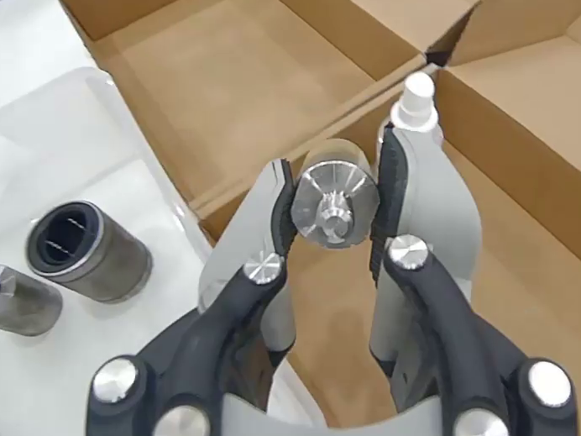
Q1. If you slide a sheet of paper down over the printed photo from its top edge, which of the white cap near <417, 99> or the short silver metal cylinder near <96, 253> gets hidden first?
A1. The white cap

Q2. If a person looks straight into the lens, is the white cap near <417, 99> on their left side relative to the short silver metal cylinder near <96, 253>?
A2. Yes

Q3. Which direction, as seen by the camera, would carry the white cap near <417, 99> away from the short silver metal cylinder near <96, 253> rather than toward it: right or left?
A3. Right

